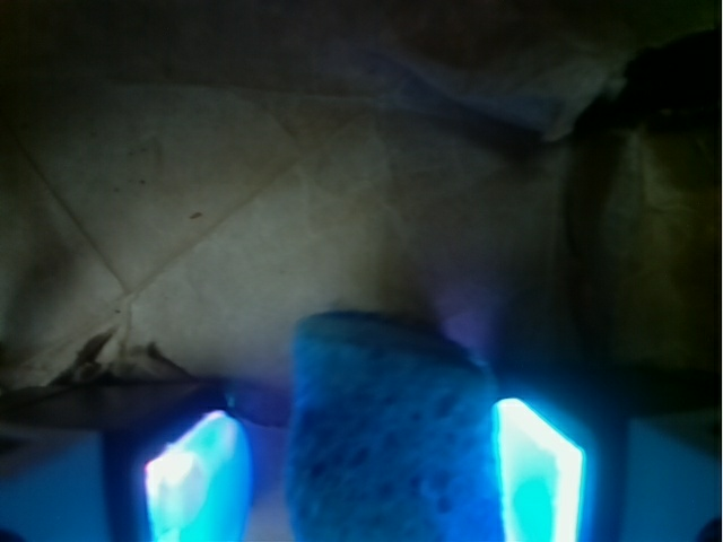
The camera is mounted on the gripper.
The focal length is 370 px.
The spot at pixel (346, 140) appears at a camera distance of 0.067 metres.
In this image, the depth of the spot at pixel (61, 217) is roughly 0.063 metres.
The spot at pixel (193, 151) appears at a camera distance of 0.065 metres.
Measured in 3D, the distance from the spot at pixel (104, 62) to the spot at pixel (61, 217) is 0.029 metres.
